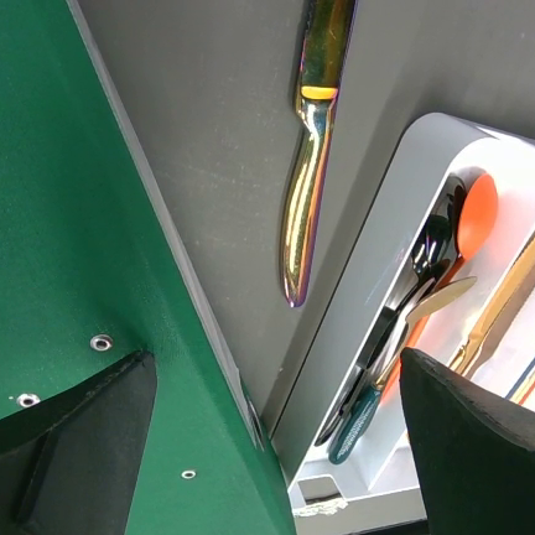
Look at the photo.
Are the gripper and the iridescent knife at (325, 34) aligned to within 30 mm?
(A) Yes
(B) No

(B) No

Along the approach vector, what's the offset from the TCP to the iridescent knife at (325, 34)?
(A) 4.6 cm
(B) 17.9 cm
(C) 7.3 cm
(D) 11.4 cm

(D) 11.4 cm

